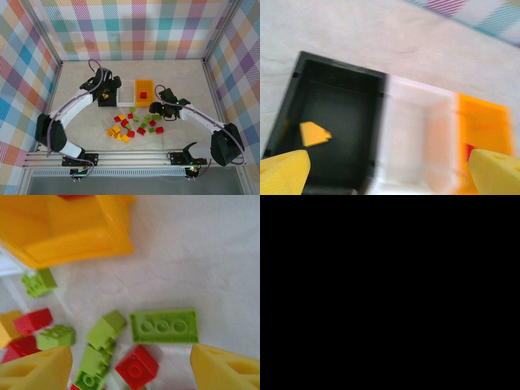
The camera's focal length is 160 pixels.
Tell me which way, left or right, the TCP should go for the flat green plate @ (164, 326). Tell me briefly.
I'm going with right.

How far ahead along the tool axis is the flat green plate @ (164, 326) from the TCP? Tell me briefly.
Close to 5.7 cm.

